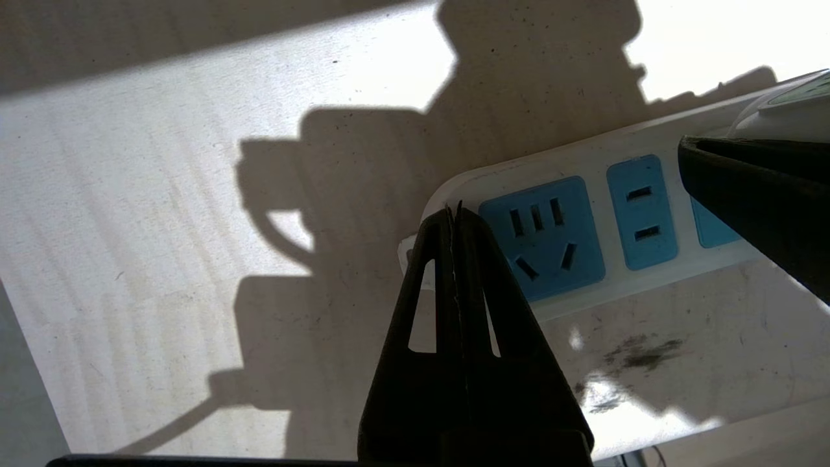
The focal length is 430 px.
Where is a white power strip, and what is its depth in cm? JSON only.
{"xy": [583, 159], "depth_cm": 14.1}
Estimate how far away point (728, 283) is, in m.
0.167
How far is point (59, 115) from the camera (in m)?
0.147
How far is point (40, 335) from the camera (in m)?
0.155
